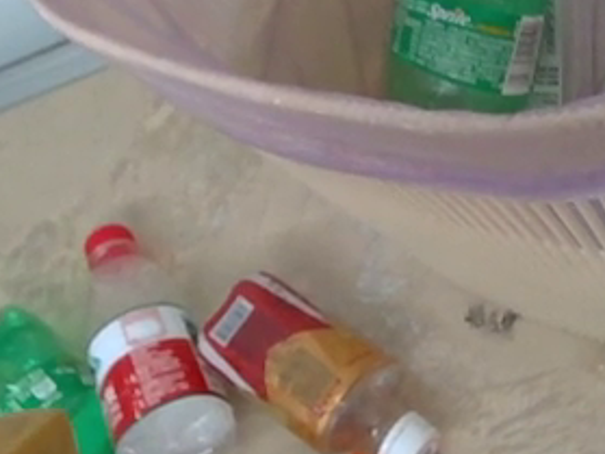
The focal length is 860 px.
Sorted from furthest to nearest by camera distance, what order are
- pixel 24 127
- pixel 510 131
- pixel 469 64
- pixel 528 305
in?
pixel 24 127
pixel 528 305
pixel 469 64
pixel 510 131

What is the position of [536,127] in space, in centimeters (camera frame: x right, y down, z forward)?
(4.2, -1.8, 15.0)

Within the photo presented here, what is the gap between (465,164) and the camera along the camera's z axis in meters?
0.179

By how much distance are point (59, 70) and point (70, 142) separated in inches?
2.83

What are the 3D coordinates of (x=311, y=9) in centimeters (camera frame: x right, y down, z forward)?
(0.4, -9.5, 37.1)

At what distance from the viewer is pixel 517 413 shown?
0.433m

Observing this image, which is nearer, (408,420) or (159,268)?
(408,420)

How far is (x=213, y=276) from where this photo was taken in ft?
1.801

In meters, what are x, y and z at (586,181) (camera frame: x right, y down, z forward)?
(0.061, -0.010, 0.178)

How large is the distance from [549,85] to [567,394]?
169mm

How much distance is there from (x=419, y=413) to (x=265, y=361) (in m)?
0.087

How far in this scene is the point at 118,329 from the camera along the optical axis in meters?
0.485

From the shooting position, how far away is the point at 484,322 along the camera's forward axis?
0.457 metres

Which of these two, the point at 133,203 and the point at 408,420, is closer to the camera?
the point at 408,420

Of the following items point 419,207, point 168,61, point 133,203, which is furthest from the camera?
point 133,203

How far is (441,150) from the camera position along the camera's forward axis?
0.570 ft

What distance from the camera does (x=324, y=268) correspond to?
0.515m

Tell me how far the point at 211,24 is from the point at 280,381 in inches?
7.68

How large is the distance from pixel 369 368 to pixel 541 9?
0.663ft

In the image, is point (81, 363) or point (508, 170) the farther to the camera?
point (81, 363)

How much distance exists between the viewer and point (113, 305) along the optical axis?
504 millimetres

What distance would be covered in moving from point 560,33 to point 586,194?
0.567 ft

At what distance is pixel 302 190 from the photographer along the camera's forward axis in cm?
54.2
